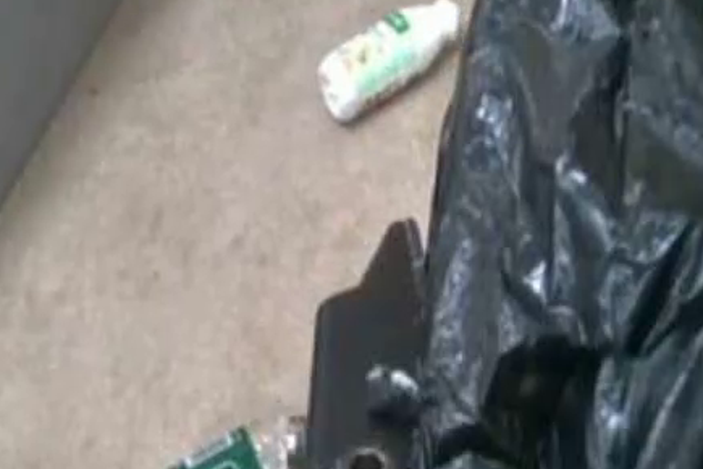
(1) At what distance from the camera does the bottle @ (396, 49) appear?
Solution: Around 70.8 cm
(2) What size is the bottle @ (396, 49) along its longest edge?
Solution: Around 14.1 cm
